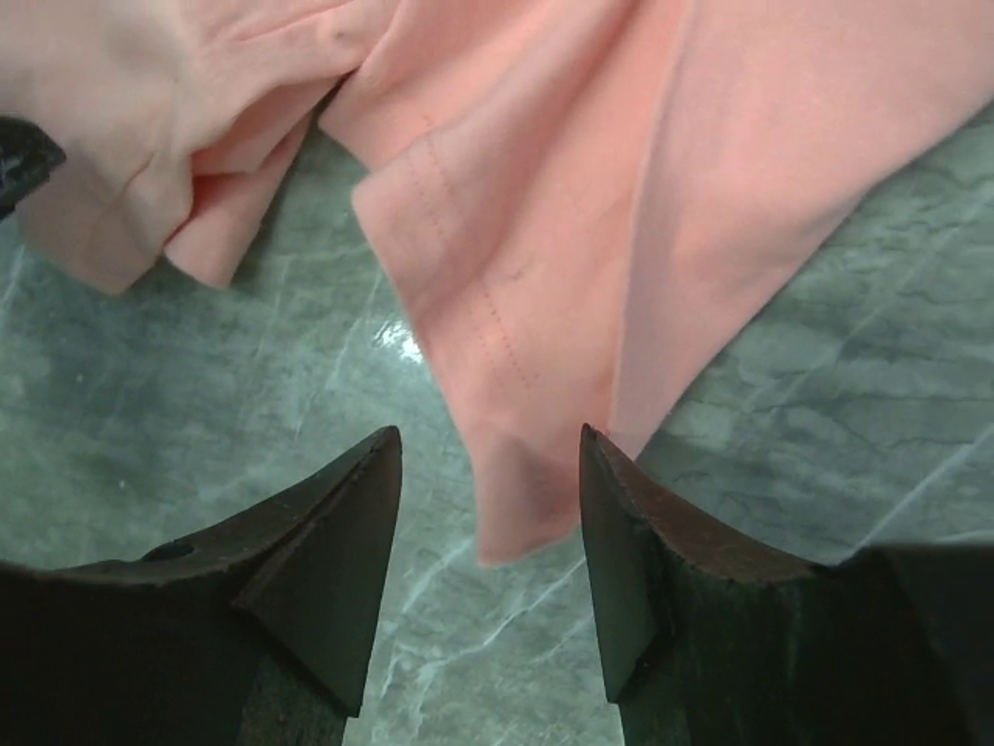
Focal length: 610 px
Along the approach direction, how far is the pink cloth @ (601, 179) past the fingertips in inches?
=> 2.5 in.
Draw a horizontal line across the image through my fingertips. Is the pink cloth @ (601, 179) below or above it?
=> Above.
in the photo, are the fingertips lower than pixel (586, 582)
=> No.
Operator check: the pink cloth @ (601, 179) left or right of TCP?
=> Right.
